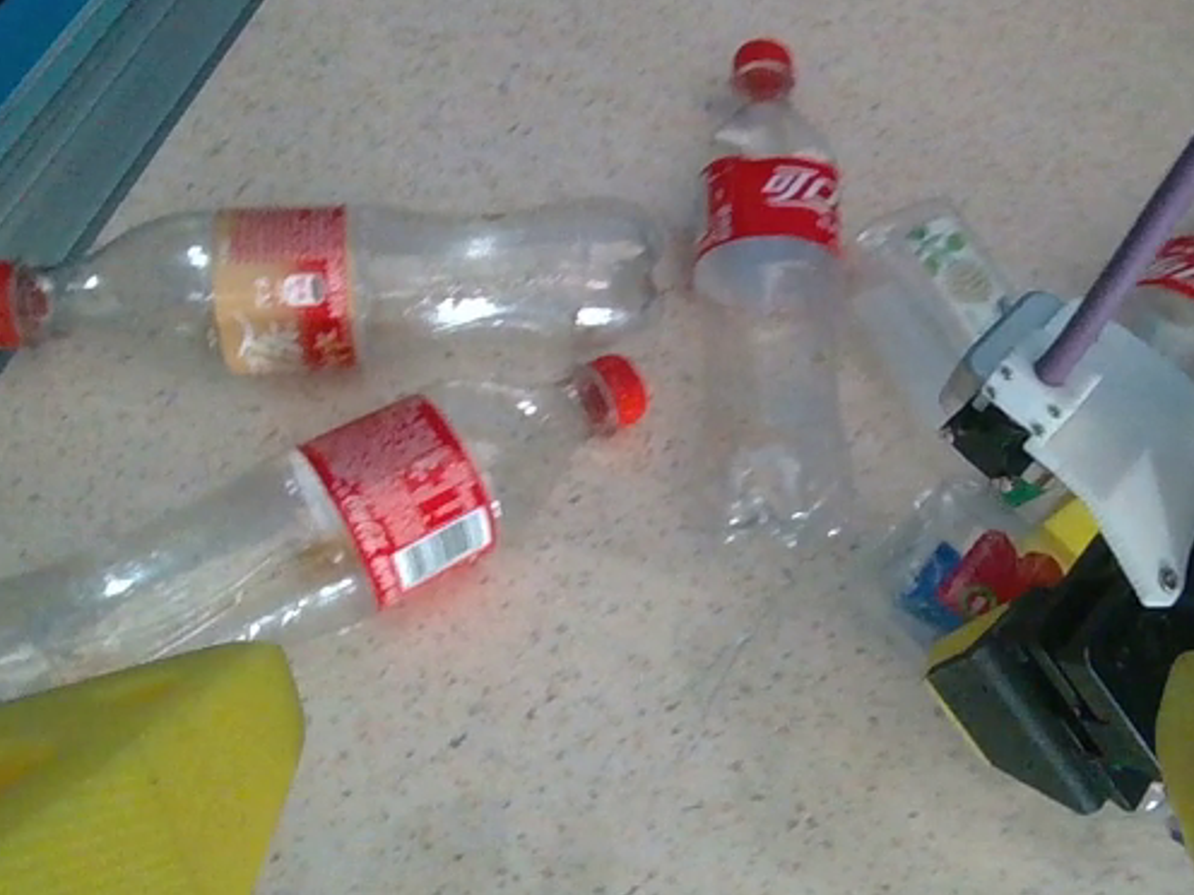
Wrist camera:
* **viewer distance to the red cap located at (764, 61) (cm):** 45
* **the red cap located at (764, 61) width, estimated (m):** 0.03
